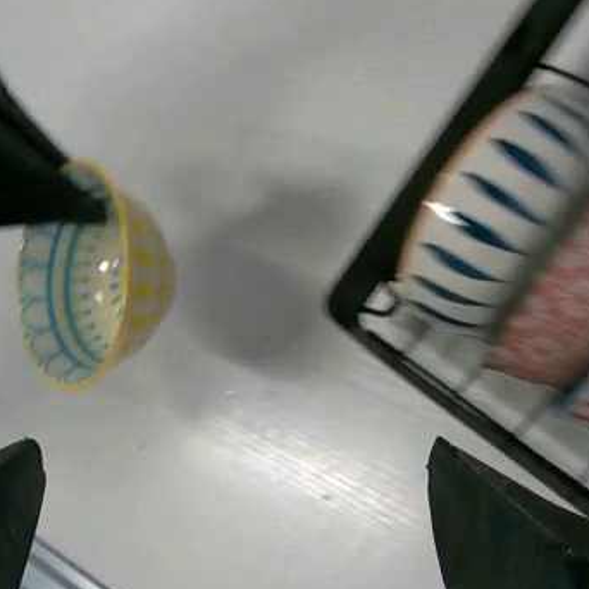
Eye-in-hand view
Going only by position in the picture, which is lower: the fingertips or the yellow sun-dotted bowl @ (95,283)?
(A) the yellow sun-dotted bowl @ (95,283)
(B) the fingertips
B
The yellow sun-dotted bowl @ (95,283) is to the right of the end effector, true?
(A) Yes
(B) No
B
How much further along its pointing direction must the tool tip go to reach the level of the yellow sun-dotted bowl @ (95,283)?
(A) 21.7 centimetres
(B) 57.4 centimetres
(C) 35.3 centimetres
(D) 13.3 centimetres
A
